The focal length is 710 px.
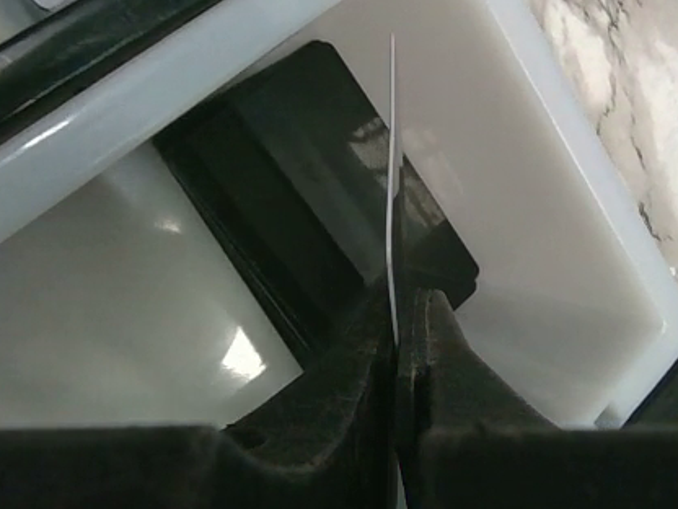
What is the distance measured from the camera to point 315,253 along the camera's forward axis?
7.92 inches

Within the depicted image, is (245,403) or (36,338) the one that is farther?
(245,403)

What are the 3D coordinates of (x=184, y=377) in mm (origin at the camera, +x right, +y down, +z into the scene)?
(-40, 32, 196)

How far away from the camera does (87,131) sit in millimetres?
109

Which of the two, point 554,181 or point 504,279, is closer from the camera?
point 554,181

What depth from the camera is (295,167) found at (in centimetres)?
19.6

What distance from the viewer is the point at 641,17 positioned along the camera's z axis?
0.807ft

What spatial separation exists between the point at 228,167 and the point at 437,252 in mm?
66

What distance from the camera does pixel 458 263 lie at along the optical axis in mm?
216

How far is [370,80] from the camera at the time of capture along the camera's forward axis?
0.629 feet

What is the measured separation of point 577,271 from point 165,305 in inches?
4.16

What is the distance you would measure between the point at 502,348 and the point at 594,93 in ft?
0.353

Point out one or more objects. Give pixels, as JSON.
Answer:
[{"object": "thin credit card", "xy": [395, 168]}]

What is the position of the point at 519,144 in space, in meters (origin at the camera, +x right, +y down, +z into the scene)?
(0.040, -0.024, 0.151)

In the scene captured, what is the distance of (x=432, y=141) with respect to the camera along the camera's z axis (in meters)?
0.185

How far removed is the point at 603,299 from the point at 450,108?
0.194ft

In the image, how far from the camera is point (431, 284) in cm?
21.4

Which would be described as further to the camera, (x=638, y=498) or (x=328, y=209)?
(x=328, y=209)
